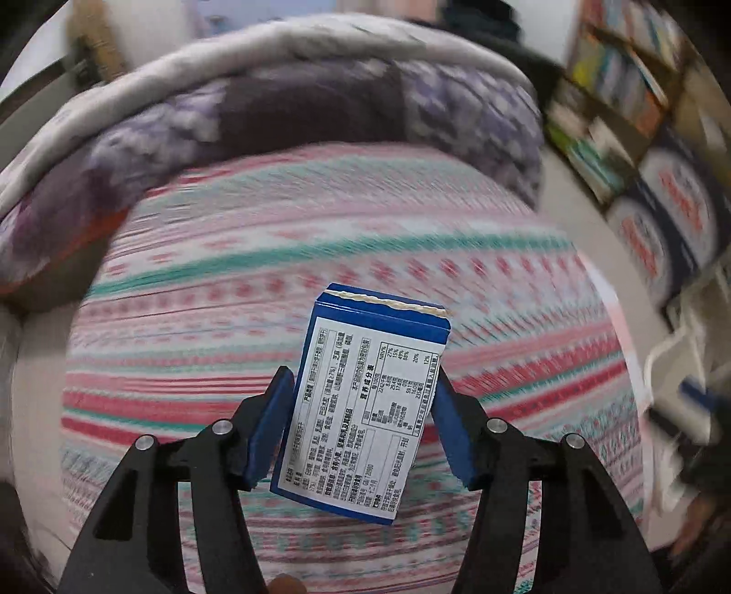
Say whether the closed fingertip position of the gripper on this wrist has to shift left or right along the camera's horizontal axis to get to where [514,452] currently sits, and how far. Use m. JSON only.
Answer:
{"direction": "right", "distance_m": 0.043}

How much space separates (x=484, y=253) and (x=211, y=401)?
0.264 metres

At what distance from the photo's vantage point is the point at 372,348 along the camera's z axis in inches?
4.30

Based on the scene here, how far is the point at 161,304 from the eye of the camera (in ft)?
0.704

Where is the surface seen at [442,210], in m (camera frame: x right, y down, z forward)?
(0.083, -0.094, 0.268)

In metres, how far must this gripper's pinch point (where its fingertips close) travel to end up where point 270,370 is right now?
0.091

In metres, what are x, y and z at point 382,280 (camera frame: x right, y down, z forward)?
(0.018, -0.018, 0.225)

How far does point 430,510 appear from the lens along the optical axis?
14.7cm

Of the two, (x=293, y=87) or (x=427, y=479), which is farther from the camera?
(x=293, y=87)

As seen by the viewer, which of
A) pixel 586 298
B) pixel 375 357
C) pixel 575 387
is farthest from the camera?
pixel 586 298

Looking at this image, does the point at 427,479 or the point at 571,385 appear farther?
the point at 571,385

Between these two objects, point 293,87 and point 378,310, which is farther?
point 293,87

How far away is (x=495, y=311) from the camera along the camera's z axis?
0.217 meters

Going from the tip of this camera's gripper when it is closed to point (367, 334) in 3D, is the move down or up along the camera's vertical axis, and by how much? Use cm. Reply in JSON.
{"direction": "up", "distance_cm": 2.2}

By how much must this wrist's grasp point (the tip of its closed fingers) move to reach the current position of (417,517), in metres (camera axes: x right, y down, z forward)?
(0.038, 0.108, 0.015)

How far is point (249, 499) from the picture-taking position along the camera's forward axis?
0.147m

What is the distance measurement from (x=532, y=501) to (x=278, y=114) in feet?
1.597

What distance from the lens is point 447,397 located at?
9.5cm

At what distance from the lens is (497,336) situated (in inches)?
8.15

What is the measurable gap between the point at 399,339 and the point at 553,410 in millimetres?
174

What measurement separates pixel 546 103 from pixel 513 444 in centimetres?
133.9

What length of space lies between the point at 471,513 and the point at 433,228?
0.796 ft

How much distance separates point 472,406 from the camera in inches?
3.38

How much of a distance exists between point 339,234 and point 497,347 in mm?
164

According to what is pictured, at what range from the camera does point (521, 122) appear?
328 millimetres

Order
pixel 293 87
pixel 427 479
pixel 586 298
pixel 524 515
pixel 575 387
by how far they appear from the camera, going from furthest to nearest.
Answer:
pixel 293 87 → pixel 586 298 → pixel 575 387 → pixel 427 479 → pixel 524 515

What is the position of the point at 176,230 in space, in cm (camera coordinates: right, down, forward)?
(-20.1, -7.9, 25.4)
